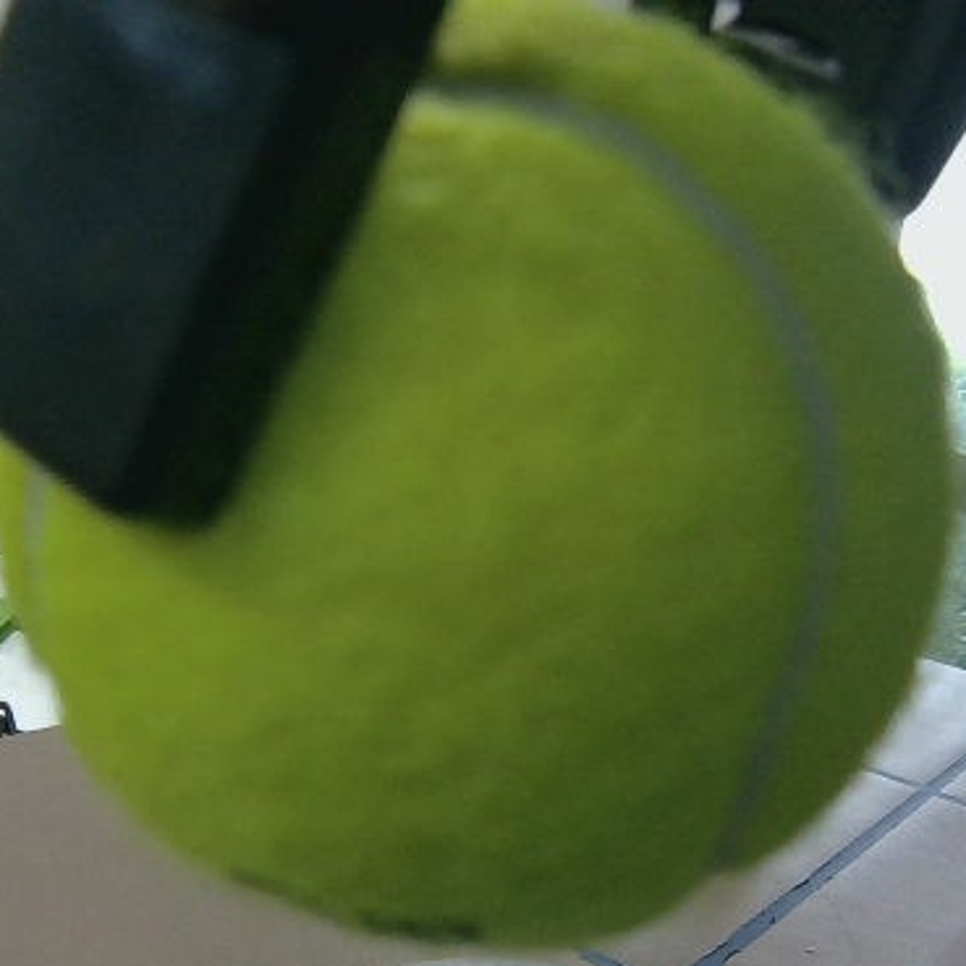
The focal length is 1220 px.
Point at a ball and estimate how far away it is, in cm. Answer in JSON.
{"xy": [551, 613], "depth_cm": 8.2}
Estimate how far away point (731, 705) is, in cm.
8.9
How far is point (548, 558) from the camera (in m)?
0.081
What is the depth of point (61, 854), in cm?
58.9
